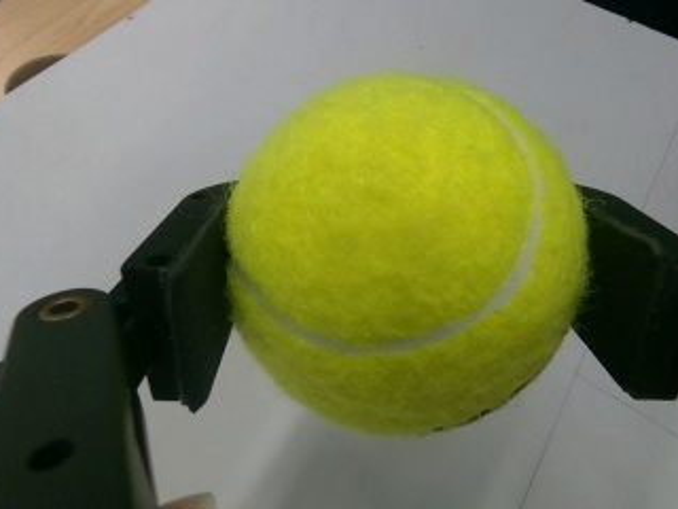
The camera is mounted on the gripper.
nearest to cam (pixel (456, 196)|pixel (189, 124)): pixel (456, 196)
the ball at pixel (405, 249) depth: 74 millimeters
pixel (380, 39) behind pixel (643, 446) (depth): 111 millimeters
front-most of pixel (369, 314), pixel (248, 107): pixel (369, 314)
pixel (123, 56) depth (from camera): 259 millimeters
